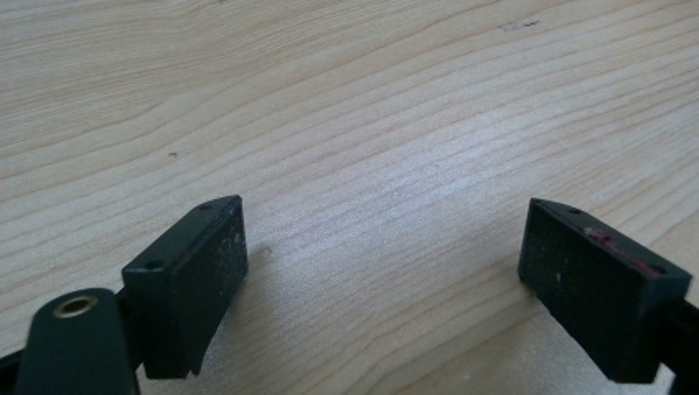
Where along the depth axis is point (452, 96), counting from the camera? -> 13.6 cm
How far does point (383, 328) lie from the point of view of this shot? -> 9.8 cm
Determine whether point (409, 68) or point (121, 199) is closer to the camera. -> point (121, 199)
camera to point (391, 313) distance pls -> 10.0 cm
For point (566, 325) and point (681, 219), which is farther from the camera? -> point (681, 219)
